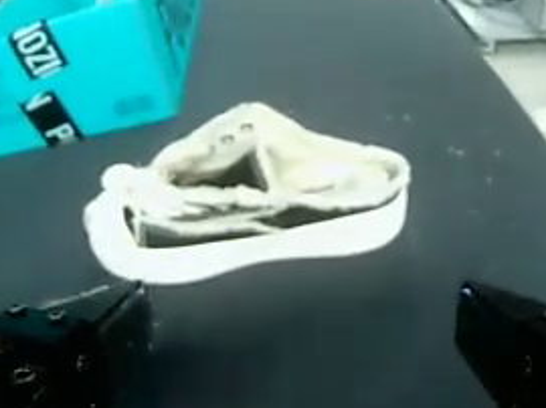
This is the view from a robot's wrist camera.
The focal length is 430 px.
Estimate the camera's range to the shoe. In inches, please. Roughly 11.4 inches.
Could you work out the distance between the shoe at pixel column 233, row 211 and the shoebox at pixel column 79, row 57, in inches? About 10.7 inches, straight-line.
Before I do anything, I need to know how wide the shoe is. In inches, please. 4.7 inches
